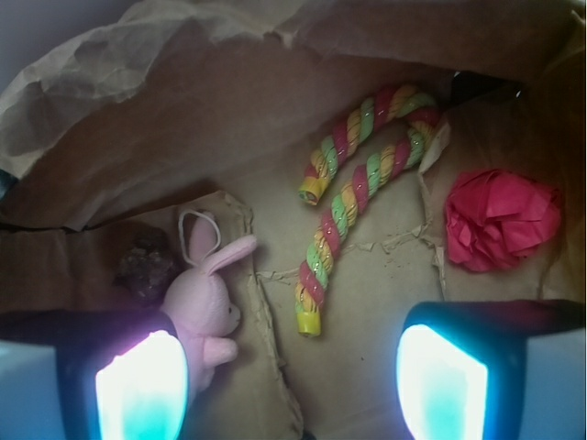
Could you estimate how far the brown paper bag at pixel (183, 101) is from the camera? (in centimetres)
Answer: 13.3
Where in the image do you see the red paper ball, and how far from the camera (in centimetres)?
Answer: (499, 221), 13.9 centimeters
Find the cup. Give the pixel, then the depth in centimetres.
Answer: not in view
Locate the pink plush bunny with one point.
Answer: (206, 303)
Distance from camera to point (261, 356): does it exceed 9.7 centimeters? Answer yes or no.
Answer: yes
distance point (530, 36) and point (245, 394)
(in centimetres)
Answer: 21.2
